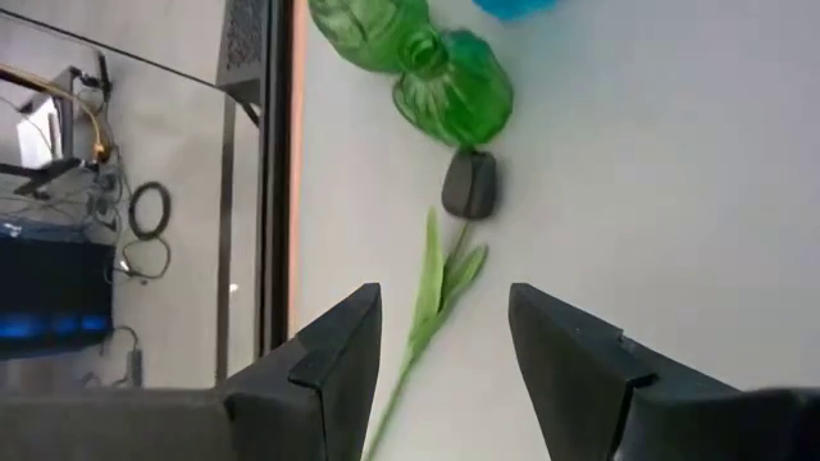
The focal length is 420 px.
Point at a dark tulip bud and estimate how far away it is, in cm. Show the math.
Location: (470, 183)
Edges: (467, 219), (473, 150)
Span in pixels = √((473 - 467)² + (219 - 150)²) = 69 px
Actual span ≈ 4.4 cm
Distance from the camera = focal length · actual span / span in pixels = 420 · 4.4 / 69 = 26.8 cm
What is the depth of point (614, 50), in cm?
25.7
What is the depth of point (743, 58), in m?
0.22
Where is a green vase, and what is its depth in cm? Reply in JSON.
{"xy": [451, 78], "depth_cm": 24.0}
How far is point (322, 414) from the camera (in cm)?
5.8
